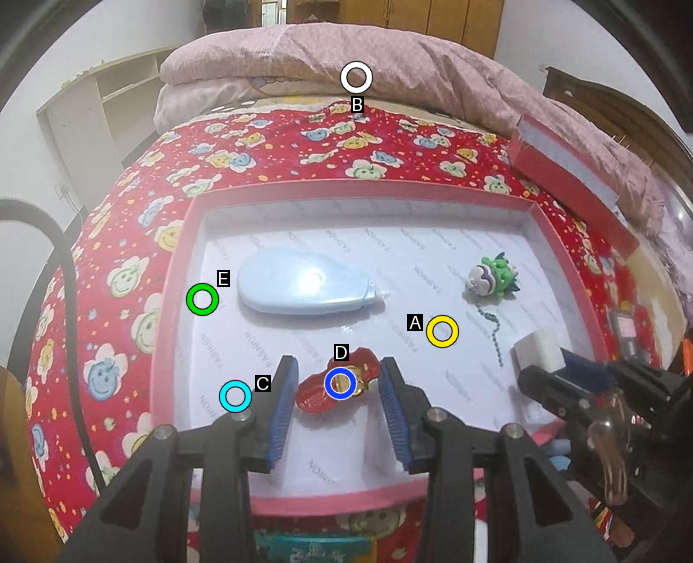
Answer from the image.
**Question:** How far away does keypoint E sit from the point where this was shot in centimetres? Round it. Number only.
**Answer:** 15

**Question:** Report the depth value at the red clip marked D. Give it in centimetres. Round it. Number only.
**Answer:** 11

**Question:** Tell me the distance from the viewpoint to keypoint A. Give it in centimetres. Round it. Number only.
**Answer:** 15

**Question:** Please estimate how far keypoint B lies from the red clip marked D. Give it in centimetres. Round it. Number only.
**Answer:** 61

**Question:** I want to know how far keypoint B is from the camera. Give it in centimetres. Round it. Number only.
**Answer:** 44

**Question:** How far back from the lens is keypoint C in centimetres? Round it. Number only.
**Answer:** 12

